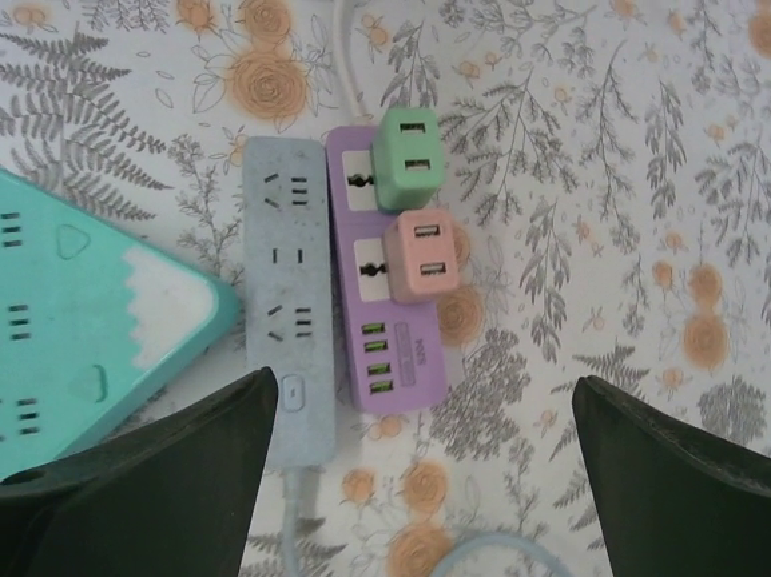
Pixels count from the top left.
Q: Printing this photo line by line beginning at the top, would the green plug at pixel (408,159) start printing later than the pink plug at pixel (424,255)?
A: No
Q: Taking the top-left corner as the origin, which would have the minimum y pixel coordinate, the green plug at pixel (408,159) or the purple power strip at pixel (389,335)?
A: The green plug
